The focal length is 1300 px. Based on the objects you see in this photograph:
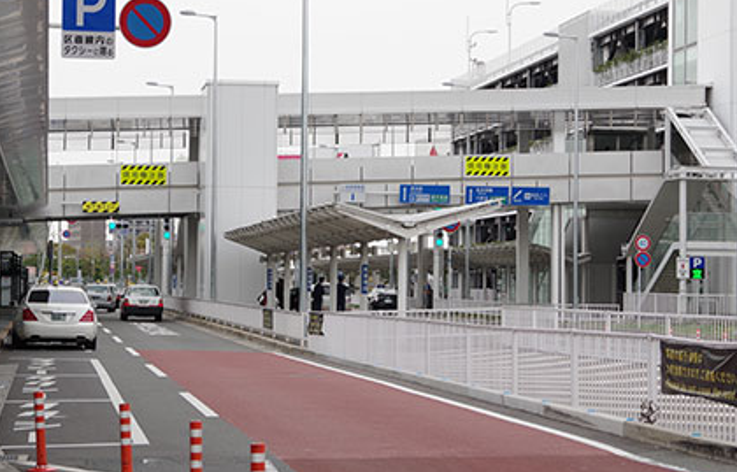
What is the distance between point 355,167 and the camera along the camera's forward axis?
58.6 metres

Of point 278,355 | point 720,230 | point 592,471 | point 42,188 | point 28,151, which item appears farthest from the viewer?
point 720,230

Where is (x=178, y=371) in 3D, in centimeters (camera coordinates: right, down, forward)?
(-366, 259, 2485)

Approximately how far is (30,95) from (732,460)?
376 inches

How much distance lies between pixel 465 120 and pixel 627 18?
1755 centimetres

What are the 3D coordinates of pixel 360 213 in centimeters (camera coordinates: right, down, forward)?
(-18, -52, 2941)

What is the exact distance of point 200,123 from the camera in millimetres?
62397

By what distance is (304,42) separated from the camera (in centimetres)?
3649

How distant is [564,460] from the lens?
13062 millimetres

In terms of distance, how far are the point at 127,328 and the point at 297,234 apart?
1070 cm

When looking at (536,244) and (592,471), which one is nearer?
(592,471)

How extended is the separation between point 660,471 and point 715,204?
149ft

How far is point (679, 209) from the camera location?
54.1m

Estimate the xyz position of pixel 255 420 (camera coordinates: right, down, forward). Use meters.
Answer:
(-1.43, 2.33, 16.44)

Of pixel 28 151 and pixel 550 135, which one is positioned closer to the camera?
pixel 28 151

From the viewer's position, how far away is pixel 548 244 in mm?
66471

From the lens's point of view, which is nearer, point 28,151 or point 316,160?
point 28,151

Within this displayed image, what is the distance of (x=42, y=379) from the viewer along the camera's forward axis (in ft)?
74.9

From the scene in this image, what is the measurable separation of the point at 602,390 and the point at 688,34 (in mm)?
48627

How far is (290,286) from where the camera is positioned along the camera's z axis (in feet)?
155

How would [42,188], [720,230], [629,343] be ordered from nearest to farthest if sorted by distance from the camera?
[629,343] < [42,188] < [720,230]

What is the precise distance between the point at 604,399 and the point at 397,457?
397 cm

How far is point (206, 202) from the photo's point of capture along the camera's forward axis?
193ft
